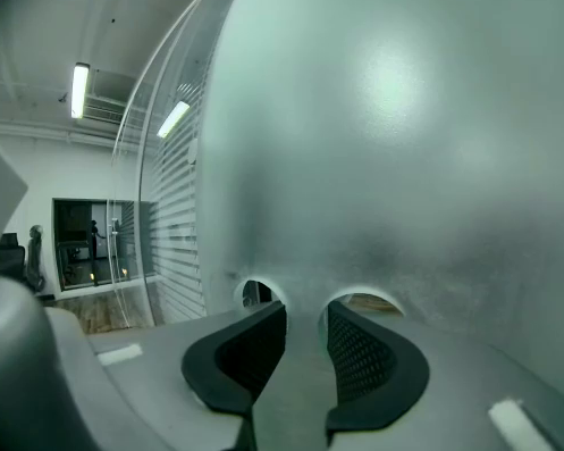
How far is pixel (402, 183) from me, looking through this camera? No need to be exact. The camera is 9 cm from pixel (402, 183).
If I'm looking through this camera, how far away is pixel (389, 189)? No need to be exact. Its depth is about 9 cm.
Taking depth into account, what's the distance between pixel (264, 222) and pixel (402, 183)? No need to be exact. approx 10 cm
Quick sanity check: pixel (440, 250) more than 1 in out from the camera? yes
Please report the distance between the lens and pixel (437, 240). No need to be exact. It's about 8 cm away.
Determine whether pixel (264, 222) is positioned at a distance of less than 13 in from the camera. yes
